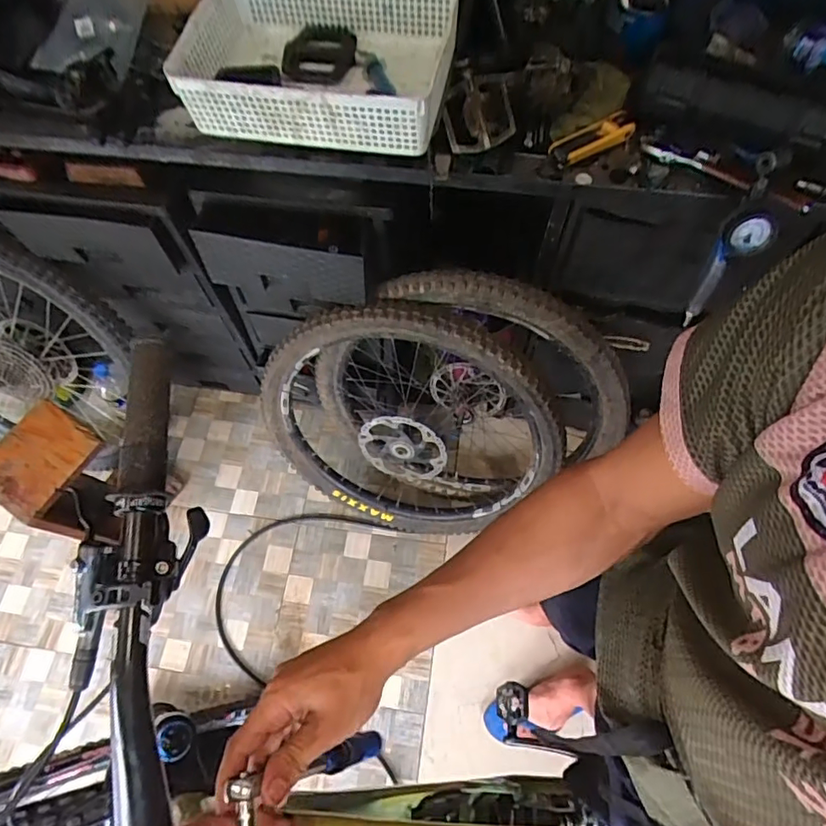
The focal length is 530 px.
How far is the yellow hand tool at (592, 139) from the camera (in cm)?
78.6
